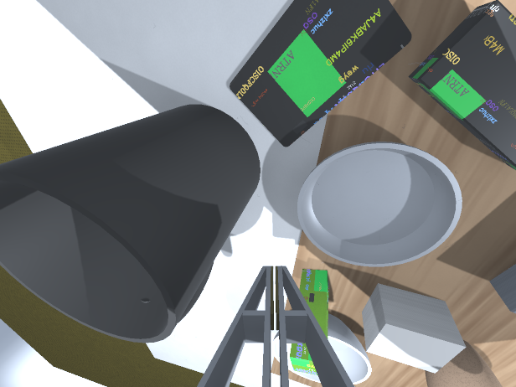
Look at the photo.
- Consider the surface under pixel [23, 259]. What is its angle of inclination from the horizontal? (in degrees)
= 90
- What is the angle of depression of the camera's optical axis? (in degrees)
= 54
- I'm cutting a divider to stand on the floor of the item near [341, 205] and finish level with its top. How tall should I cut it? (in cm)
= 1.3
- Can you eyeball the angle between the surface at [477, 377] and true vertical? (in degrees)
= 5
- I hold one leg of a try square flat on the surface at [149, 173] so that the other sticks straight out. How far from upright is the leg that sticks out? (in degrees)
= 90
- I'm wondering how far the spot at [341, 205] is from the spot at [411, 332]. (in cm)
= 10.3
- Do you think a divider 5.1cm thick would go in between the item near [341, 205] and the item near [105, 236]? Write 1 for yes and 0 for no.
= 0
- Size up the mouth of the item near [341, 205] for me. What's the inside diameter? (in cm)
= 8.9
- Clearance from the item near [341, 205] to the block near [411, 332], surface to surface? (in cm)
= 3.7
